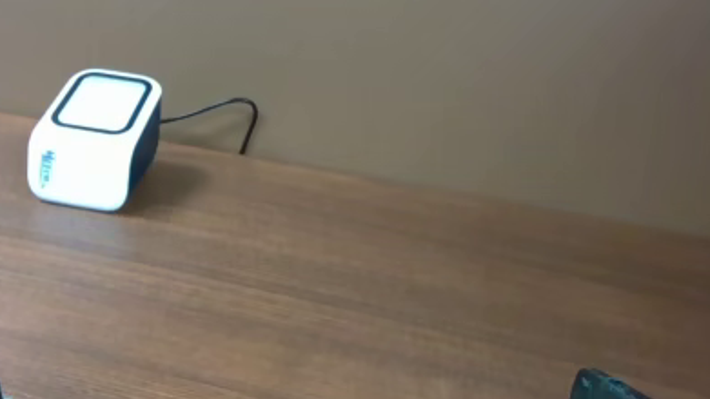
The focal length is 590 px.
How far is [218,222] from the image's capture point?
0.498m

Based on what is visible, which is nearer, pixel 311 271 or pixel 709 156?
pixel 311 271

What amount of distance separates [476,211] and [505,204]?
1.84 inches

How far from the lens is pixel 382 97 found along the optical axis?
60.0 cm

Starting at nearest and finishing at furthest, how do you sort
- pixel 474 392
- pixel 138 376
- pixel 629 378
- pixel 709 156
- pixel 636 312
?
1. pixel 138 376
2. pixel 474 392
3. pixel 629 378
4. pixel 636 312
5. pixel 709 156

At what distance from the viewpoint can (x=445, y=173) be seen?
0.634 meters

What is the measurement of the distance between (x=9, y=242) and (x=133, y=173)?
0.111 m

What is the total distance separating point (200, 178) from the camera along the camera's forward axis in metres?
0.565

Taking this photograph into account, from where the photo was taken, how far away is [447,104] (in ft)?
1.971

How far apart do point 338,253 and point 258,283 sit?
0.277 ft

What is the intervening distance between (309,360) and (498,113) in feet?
1.117

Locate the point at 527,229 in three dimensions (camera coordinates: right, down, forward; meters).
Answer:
(0.164, 0.028, 0.592)

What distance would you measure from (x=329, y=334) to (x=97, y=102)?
290mm

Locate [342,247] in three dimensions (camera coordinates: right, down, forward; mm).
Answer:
(-12, 40, 498)

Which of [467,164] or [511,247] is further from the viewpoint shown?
[467,164]

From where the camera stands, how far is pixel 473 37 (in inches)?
22.43

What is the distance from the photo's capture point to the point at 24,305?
0.361 metres

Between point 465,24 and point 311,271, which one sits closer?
point 311,271

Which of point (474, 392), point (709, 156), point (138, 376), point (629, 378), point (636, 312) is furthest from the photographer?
point (709, 156)

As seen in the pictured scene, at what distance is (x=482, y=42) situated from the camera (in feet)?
1.874

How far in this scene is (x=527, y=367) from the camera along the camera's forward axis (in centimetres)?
40.8

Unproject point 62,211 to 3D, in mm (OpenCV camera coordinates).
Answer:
(-244, 10, 467)

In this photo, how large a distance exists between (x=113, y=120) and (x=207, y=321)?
0.683 feet
